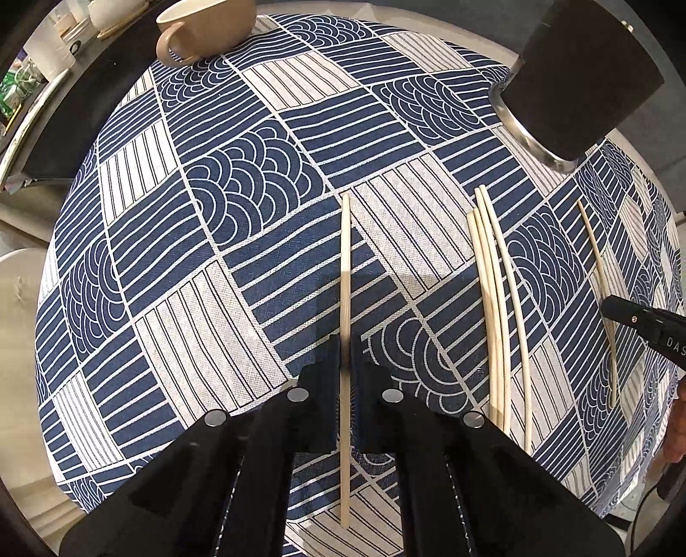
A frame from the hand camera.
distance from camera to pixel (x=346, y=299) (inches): 5.1
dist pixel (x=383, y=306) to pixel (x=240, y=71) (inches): 8.7
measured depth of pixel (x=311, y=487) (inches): 4.4
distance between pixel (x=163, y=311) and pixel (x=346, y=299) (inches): 4.1
